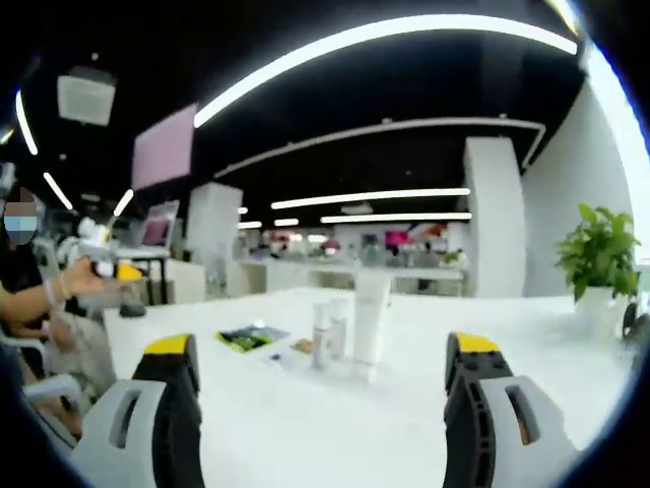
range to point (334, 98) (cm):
220
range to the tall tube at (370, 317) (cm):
32
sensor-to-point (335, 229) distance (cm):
524
